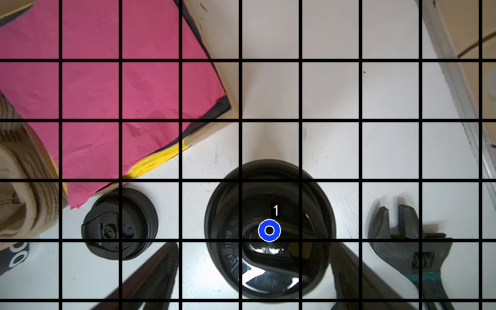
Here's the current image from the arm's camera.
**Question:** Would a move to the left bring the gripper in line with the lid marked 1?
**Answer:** No

